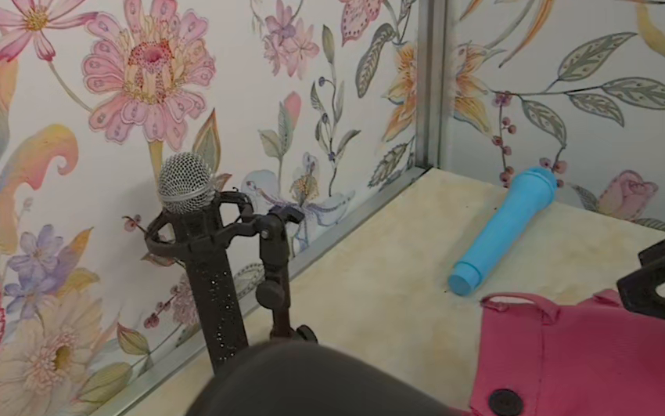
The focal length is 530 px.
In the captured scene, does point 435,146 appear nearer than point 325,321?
No

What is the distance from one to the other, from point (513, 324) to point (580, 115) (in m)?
0.437

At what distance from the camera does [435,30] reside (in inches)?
32.91

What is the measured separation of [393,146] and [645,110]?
29.4 cm

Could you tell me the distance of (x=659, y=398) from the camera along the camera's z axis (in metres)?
0.404

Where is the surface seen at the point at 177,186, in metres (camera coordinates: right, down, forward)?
(-0.124, -0.016, 0.409)

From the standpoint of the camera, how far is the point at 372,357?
1.868ft

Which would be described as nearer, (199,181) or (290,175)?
(199,181)

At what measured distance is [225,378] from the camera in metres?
0.106

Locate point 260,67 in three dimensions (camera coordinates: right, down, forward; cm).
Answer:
(-8.0, -14.6, 58.1)

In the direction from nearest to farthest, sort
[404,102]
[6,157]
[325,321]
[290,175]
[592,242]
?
[6,157] < [325,321] < [290,175] < [592,242] < [404,102]

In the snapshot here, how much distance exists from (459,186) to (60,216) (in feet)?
1.928

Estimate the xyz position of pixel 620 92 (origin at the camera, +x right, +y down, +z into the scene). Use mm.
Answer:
(334, -137, 765)

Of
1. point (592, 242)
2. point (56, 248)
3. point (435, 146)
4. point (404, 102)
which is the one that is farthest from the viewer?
point (435, 146)

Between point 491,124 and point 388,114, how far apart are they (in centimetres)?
15.4

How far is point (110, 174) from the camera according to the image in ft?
1.480

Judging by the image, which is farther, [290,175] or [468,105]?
[468,105]

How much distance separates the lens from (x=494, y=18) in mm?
808

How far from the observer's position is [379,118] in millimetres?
816

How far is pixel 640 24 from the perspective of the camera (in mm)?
722

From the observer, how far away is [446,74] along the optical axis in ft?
2.859

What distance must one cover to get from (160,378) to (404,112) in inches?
20.84

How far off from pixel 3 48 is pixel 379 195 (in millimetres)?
591
